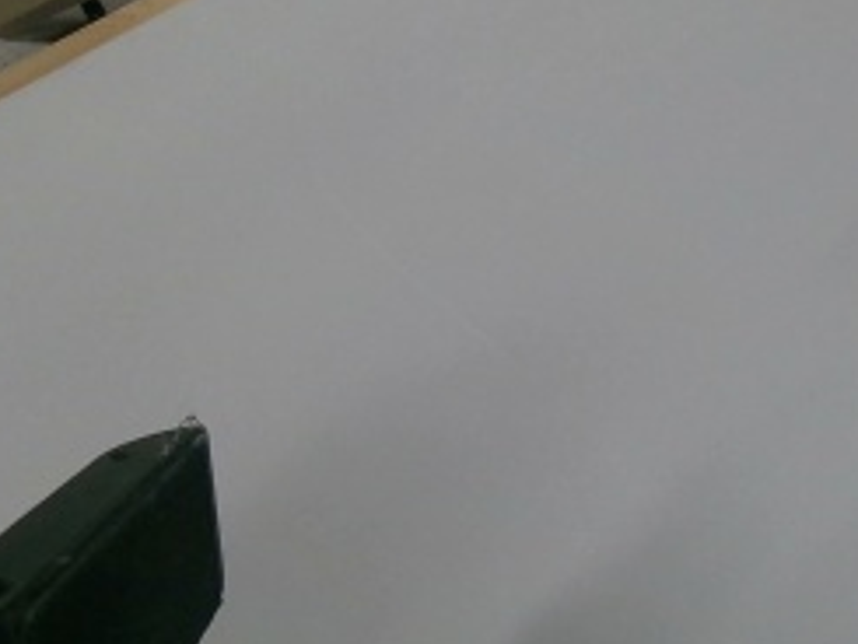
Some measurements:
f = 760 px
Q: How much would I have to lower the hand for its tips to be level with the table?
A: 2.1 in
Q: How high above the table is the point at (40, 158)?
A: 0.0 in
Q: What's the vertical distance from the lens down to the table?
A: 5.9 in
